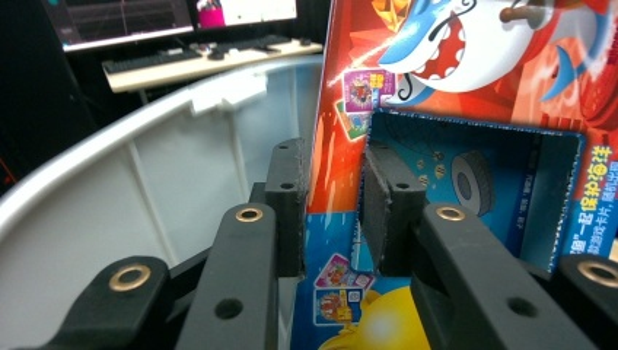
Operator: between the spot at pixel [72, 263] and the spot at pixel [577, 34] which is further from camera
Robot: That's the spot at pixel [577, 34].
Operator: the depth at the box @ [454, 75]? Give it in inches.
Robot: Looks like 3.7 in.
Operator: Estimate the real-world distance between the spot at pixel [340, 194] and the box @ [454, 75]. Give it in inches.
Robot: Straight line: 2.0 in.
Operator: Is the spot at pixel [82, 13] further away from the camera than the spot at pixel [494, 118]?
Robot: Yes
Operator: Camera distance of the spot at pixel [470, 57]? Give it in inches.
Robot: 3.7 in from the camera.
